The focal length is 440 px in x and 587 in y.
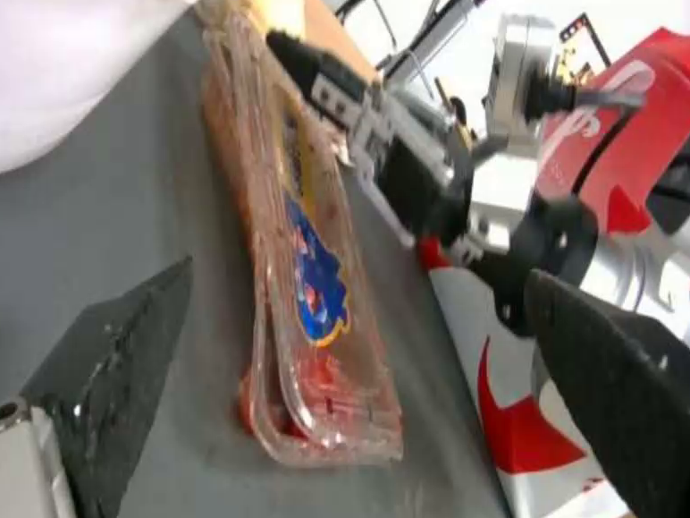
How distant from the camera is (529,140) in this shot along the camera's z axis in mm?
220

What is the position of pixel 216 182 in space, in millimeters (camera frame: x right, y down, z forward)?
(-74, -34, 250)

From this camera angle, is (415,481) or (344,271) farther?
(415,481)

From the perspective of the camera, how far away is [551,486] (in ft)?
1.24

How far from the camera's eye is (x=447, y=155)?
228 mm

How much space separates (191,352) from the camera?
0.599ft

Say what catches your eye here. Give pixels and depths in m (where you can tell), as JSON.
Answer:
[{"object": "white bowl", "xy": [3, 70], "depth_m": 0.097}, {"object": "clear plastic tray", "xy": [306, 266]}, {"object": "red-and-white takeout bag", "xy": [674, 113], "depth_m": 0.335}]

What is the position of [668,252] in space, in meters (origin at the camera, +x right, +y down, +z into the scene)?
(0.165, -0.002, 0.228)

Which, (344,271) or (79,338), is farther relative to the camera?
(344,271)

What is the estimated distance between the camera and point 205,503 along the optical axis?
15.7 cm

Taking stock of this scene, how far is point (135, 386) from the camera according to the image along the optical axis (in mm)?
94

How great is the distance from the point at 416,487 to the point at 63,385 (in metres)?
0.26

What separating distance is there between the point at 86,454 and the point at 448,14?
12.325 feet

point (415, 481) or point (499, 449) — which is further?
point (499, 449)

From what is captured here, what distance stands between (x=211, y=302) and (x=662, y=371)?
0.574 feet

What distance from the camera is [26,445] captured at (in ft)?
0.22

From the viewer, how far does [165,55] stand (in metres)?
0.26

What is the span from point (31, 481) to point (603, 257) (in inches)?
9.78
